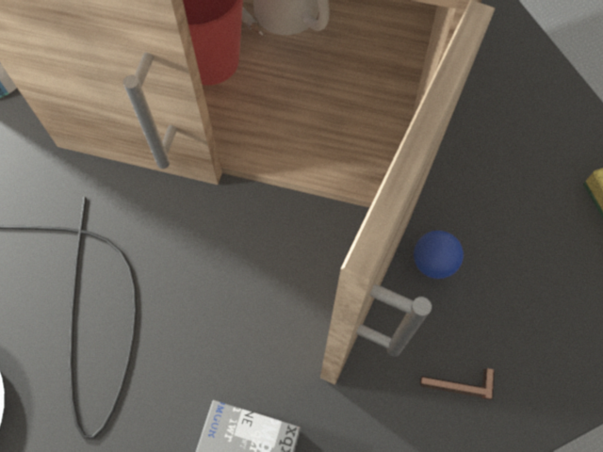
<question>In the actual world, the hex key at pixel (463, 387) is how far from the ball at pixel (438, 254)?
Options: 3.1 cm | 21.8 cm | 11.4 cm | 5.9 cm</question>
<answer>11.4 cm</answer>
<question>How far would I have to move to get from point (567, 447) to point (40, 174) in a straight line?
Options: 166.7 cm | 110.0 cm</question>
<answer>110.0 cm</answer>
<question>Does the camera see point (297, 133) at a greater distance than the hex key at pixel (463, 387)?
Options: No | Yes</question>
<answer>Yes</answer>
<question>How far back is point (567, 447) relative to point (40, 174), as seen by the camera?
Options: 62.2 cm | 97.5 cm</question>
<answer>62.2 cm</answer>
